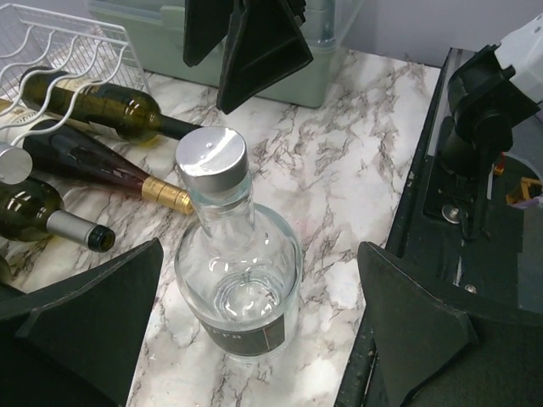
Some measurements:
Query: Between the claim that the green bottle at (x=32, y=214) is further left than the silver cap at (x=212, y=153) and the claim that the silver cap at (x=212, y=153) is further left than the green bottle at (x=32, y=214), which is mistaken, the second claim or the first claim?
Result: The second claim
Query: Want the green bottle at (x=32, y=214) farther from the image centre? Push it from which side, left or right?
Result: Right
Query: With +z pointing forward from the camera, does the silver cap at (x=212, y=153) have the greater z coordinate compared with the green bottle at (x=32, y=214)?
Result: No
